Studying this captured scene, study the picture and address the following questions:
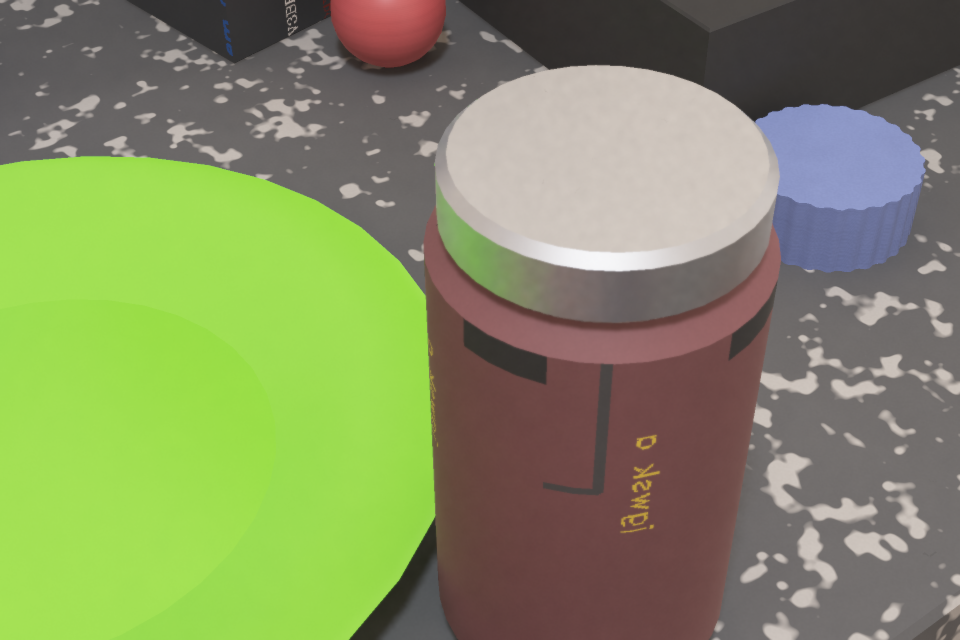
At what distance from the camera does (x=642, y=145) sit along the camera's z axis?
248 mm

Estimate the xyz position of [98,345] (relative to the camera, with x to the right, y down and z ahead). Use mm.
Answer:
(-104, 7, 388)

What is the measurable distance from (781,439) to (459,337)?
14.5 cm

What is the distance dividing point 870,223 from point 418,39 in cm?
16.6

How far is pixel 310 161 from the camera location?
458 mm

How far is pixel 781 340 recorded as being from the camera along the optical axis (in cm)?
39.3

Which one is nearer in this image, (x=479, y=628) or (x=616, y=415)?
(x=616, y=415)

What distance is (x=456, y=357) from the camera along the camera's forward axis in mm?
253

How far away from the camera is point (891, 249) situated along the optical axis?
41.8 cm

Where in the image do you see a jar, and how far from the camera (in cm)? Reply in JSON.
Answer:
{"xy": [595, 352], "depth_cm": 23.6}

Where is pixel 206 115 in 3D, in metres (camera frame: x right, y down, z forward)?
(-0.092, -0.069, 0.478)

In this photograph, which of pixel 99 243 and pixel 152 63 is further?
pixel 152 63

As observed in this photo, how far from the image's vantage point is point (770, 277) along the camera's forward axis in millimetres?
250

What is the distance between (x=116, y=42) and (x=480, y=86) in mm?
135

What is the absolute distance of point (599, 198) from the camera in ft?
0.78

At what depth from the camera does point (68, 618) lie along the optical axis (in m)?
0.32
